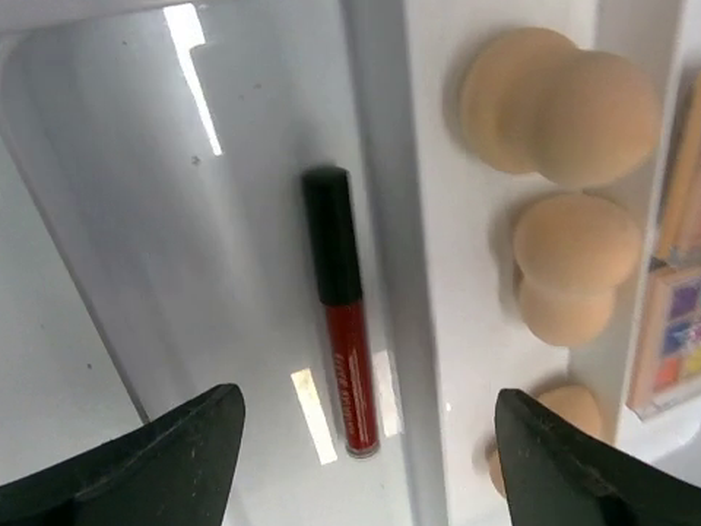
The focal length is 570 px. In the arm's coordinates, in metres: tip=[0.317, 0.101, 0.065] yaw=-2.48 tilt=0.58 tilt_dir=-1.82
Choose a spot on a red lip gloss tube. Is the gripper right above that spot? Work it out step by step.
Red lip gloss tube: pixel (326, 187)
Spot straight below the gripper: (312, 324)
Error right in the image ≈ 0.004 m
Error up in the image ≈ 0.046 m
Image right, in the arm's axes = (cos(yaw), sin(yaw)) = (cos(-2.48), sin(-2.48)) = (-0.789, -0.614)
Image up, in the arm's axes = (-sin(yaw), cos(yaw)) = (0.614, -0.789)
Move = error right * image right + error up * image up = 0.004 * (-0.789, -0.614) + 0.046 * (0.614, -0.789) = (0.025, -0.039) m
Goal = tip + move = (0.317, 0.101) + (0.025, -0.039) = (0.342, 0.062) m
Length of the move = sqrt(0.025^2 + (-0.039)^2) = 0.046 m
Lined up (within 0.02 m)? 0.046 >= 0.02, so no
